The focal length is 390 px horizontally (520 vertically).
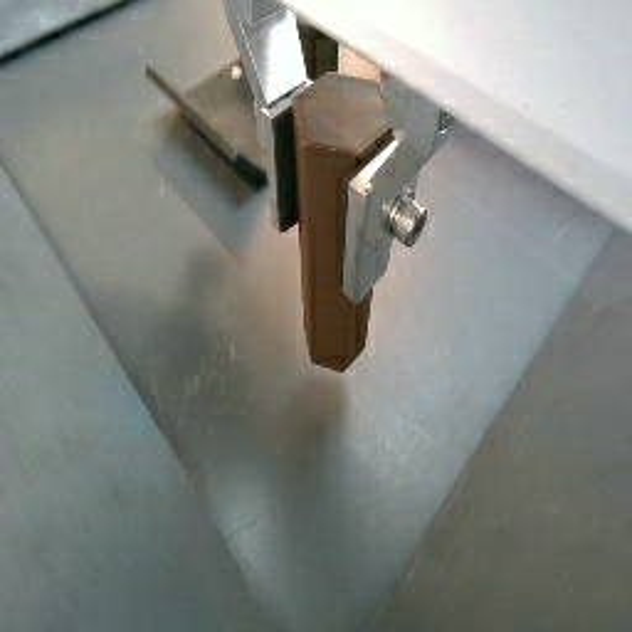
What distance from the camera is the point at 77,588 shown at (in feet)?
0.446

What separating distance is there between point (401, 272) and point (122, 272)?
195mm

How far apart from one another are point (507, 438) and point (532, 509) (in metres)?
0.039

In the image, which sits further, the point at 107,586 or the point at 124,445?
the point at 124,445

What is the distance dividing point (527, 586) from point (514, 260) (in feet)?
0.587

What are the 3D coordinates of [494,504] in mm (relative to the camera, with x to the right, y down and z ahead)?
(85, 65, 174)

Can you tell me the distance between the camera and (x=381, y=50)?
79mm

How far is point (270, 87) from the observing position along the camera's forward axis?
0.128 meters

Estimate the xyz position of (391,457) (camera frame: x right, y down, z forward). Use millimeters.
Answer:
(45, 59, 211)

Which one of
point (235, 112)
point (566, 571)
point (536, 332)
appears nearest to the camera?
point (566, 571)

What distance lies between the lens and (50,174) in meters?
0.315

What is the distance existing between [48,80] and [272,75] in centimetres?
36.6

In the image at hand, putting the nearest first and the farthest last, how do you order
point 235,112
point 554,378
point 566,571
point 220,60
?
1. point 566,571
2. point 554,378
3. point 235,112
4. point 220,60

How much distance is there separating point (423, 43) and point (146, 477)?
17.6cm

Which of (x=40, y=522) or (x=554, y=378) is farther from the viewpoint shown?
(x=554, y=378)

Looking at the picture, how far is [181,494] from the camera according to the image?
0.609ft

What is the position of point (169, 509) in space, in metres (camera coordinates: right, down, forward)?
(-0.064, 0.067, 0.176)

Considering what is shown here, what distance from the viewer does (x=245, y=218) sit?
0.291 meters

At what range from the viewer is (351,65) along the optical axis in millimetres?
380

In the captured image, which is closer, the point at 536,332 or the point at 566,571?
the point at 566,571

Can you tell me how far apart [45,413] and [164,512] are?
6.4 centimetres

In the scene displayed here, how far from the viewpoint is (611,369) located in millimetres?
188

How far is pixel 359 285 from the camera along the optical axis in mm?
133
